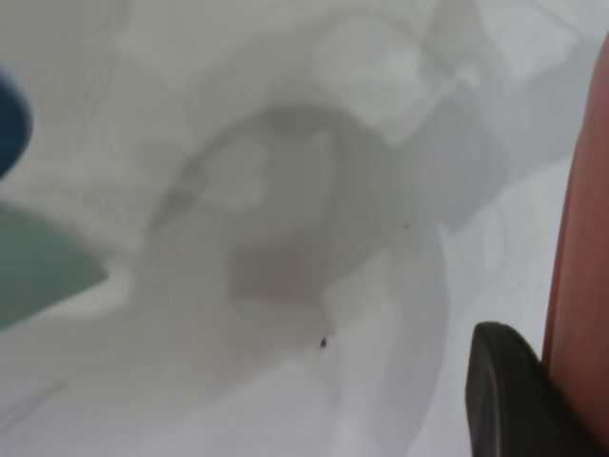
Prompt: Distance from the spot at pixel [408, 358] to the spot at pixel [369, 187], in inches? Leave out the unit.
Response: 3.9

Prompt: Looking at this photo, what's the depth of the spot at pixel [408, 358], in inches? Leave out the unit.
Response: 13.1

Prompt: At what distance from the camera does the spot at pixel [399, 379] appear, in inches? Leave out the unit.
Response: 12.9

Prompt: What is the distance between the spot at pixel [399, 379] and the spot at pixel [475, 164], measured point to point, in inches? Leave out the unit.
Response: 5.7

Prompt: What distance is the spot at pixel [475, 164] from the camera at, in inches? Leave out the unit.
Response: 14.6

Prompt: Could you work out the distance between the spot at pixel [367, 354] and the spot at pixel [410, 116], in inches? Leave out the unit.
Response: 5.6

Prompt: The spot at pixel [369, 187] is how far from the camera, in inches? Leave out the unit.
Response: 13.0

Prompt: Estimate the distance between the camera and the spot at pixel [410, 116]. (in inches) Leave out the unit.
Response: 13.7

